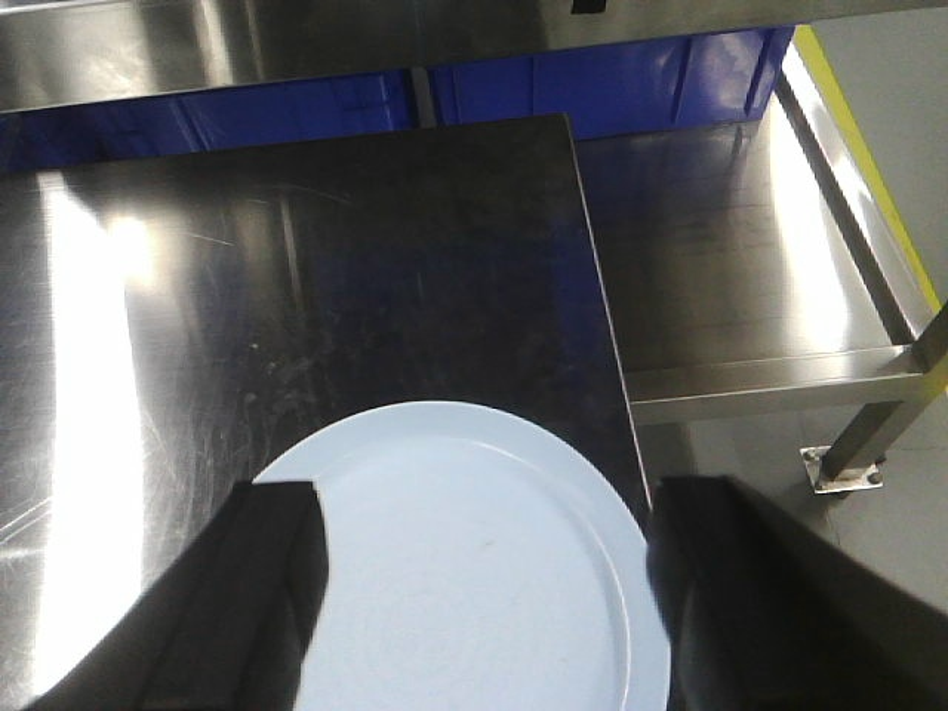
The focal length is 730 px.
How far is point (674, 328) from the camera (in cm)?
84.8
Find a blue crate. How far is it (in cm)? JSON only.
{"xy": [676, 82], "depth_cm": 93.7}
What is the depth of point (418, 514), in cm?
31.6
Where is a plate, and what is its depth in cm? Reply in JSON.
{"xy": [489, 585], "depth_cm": 29.7}
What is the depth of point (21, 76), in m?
0.41
